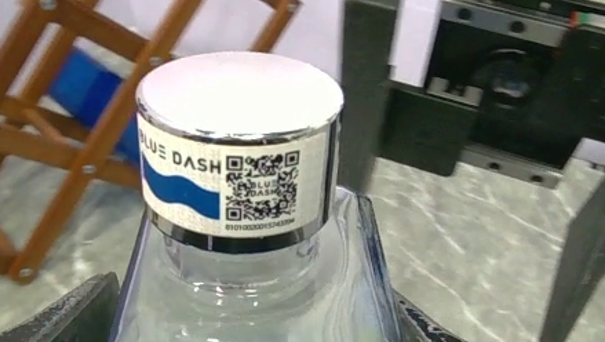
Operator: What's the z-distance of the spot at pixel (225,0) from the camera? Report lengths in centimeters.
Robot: 81.5 centimeters
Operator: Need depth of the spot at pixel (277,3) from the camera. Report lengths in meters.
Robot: 0.573 meters
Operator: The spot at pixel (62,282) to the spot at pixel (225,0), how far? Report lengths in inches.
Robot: 18.3 inches
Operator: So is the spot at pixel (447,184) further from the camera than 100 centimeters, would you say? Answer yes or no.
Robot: no
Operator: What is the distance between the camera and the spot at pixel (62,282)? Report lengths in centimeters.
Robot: 49.7 centimeters
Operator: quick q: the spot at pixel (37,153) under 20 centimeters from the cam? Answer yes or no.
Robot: no
